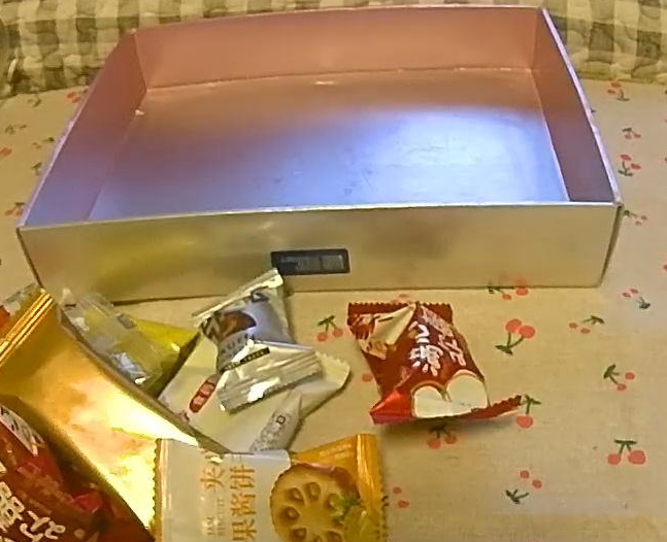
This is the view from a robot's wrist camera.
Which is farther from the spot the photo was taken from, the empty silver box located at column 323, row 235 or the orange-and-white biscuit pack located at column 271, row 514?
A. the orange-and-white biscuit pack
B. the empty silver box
B
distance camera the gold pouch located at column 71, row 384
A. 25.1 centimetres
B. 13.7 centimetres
A
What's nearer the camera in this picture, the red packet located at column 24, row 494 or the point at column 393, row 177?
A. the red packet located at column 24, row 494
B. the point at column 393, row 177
A
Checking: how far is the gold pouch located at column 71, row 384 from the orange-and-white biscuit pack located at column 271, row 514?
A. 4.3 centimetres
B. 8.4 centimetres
B
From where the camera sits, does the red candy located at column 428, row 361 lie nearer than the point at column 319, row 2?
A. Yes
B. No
A
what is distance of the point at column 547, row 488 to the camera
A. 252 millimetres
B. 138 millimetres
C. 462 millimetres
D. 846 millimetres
A
